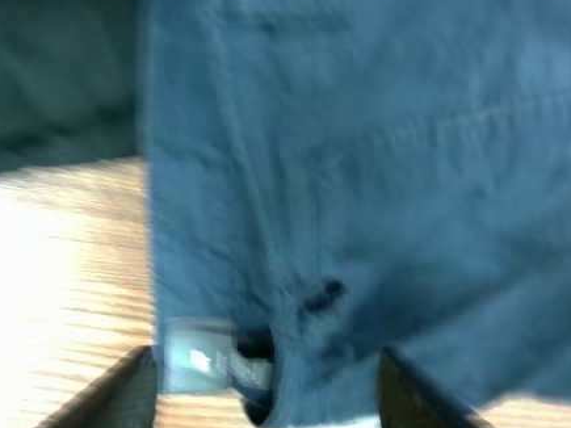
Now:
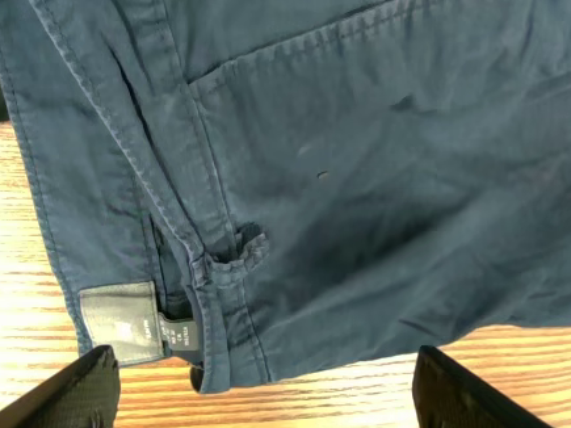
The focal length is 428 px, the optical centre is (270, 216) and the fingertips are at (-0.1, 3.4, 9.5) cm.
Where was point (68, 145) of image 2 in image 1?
[187, 191]
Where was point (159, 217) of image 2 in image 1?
[266, 265]
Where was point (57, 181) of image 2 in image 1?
[174, 223]
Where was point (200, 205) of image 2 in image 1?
[303, 259]
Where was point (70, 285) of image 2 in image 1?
[162, 312]
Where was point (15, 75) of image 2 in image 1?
[159, 129]
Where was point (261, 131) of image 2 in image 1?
[357, 201]
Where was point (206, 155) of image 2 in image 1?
[315, 216]
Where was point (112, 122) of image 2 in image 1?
[255, 179]
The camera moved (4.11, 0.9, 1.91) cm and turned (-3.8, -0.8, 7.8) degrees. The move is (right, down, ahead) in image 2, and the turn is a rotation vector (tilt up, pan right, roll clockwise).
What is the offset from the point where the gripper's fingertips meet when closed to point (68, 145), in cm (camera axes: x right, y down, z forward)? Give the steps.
Same point in image 1: (187, 191)
Lens distortion: small
Without the rotation = (187, 191) rotated by (3.8, 0.8, -7.8) degrees = (188, 174)
Shift in x = 188 - 68 = 120 px
Pixels from centre = 188 - 270 = -82 px
Depth = (focal length * move right - pixels from centre * move ahead) / shift = (428 * 4.11 - (-82) * 1.91) / 120 = (1759.08 - (-156.62)) / 120 = 1915.7 / 120 = 16.0 cm
Right of the camera = (x - centre x) * depth / focal length = (68 - 270) * 16.0 / 428 = -7.6 cm
Down from the camera = (y - centre y) * depth / focal length = (145 - 216) * 16.0 / 428 = -2.7 cm
Offset = (right, down, depth) - fingertips = (-7.6, -2.7, 16.0) - (-0.1, 3.4, 9.5) = (-7.5, -6.1, 6.5) cm
Between the fingers? no
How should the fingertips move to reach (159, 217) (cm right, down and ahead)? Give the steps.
Same point in image 1: (266, 265)
Lens distortion: small
Without the rotation = (266, 265) rotated by (3.8, 0.8, -7.8) degrees = (277, 236)
Shift in x = 277 - 159 = 118 px
Pixels from centre = 277 - 270 = 7 px
Depth = (focal length * move right - pixels from centre * move ahead) / shift = (428 * 4.11 - 7 * 1.91) / 118 = (1759.08 - 13.37) / 118 = 1745.71 / 118 = 14.8 cm
Right of the camera = (x - centre x) * depth / focal length = (159 - 270) * 14.8 / 428 = -3.8 cm
Down from the camera = (y - centre y) * depth / focal length = (217 - 216) * 14.8 / 428 = 0.0 cm
Offset = (right, down, depth) - fingertips = (-3.8, 0.0, 14.8) - (-0.1, 3.4, 9.5) = (-3.7, -3.4, 5.3) cm
Between the fingers? no
